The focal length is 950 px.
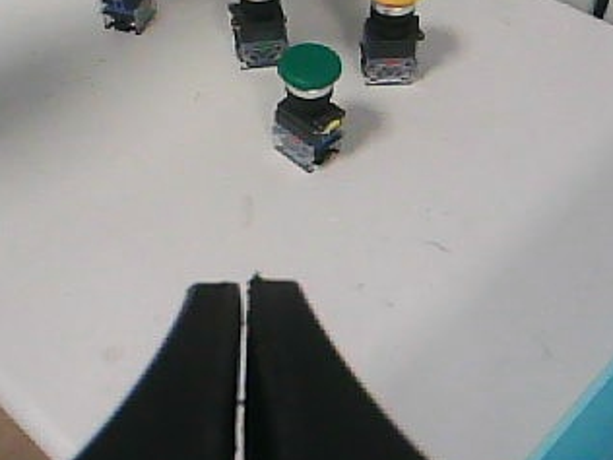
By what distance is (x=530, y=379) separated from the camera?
522 millimetres

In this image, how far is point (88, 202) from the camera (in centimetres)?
59.0

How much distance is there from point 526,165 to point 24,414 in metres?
0.338

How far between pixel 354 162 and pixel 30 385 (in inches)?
9.50

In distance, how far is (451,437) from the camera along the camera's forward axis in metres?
0.500

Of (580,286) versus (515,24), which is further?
(515,24)

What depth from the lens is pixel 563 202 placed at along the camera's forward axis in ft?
1.974

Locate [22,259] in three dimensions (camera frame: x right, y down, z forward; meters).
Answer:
(-0.168, 0.017, 0.561)

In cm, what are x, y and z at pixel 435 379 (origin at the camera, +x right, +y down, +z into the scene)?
(6.7, 7.7, 52.1)

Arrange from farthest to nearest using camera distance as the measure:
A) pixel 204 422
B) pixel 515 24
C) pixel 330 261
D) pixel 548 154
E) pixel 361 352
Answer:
pixel 515 24 > pixel 548 154 > pixel 330 261 > pixel 361 352 > pixel 204 422

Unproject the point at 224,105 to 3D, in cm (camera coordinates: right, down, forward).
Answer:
(-5.6, -8.4, 64.6)

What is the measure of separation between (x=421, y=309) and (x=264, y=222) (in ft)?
0.354

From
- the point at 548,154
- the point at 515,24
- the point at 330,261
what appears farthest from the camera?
the point at 515,24

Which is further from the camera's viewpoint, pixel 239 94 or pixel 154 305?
pixel 239 94

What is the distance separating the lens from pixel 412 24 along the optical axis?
2.063 ft

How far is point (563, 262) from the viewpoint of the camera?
57.2 cm

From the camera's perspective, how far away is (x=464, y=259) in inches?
22.48

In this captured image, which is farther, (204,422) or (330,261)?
(330,261)

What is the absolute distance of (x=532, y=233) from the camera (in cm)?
58.5

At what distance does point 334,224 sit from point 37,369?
19.2 cm

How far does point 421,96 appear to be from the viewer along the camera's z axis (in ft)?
2.156

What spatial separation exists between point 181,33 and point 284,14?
90mm

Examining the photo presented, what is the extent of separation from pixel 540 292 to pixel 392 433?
1.612 feet
